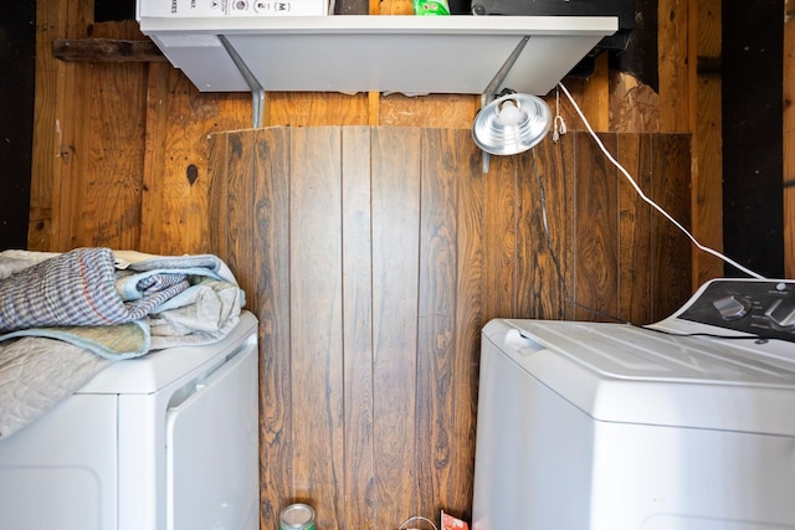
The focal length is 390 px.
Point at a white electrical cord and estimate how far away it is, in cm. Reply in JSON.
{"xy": [647, 199], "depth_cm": 90.9}
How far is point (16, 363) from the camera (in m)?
0.474
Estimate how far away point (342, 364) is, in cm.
89.2
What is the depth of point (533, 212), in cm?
91.3
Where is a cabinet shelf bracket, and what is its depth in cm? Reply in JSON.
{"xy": [499, 81], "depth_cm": 93.5}
